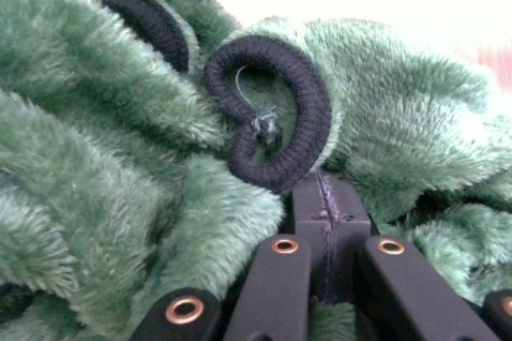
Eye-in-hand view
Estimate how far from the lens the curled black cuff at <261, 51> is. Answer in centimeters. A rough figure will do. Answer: 9
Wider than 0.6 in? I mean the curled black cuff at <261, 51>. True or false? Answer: true
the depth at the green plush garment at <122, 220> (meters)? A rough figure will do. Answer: 0.08
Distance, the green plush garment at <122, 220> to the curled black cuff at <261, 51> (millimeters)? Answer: 59
